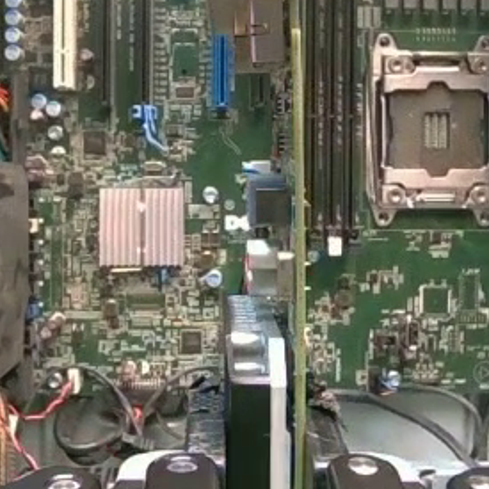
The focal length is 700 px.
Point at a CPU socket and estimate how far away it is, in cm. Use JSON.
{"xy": [431, 118], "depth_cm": 37.6}
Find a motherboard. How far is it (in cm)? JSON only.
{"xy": [450, 29], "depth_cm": 37.7}
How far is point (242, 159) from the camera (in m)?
0.375
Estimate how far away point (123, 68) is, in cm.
37.2
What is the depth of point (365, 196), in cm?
37.7
